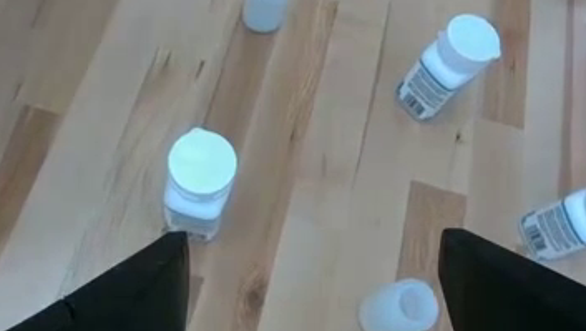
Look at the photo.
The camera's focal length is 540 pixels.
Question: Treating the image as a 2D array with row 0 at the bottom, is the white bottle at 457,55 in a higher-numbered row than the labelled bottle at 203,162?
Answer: yes

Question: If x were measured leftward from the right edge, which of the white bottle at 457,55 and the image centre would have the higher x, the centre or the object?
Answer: the centre

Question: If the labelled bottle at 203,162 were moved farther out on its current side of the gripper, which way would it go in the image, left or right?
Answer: left

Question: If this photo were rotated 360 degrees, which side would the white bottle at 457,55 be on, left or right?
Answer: right

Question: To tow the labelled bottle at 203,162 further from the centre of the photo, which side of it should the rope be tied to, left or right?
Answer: left

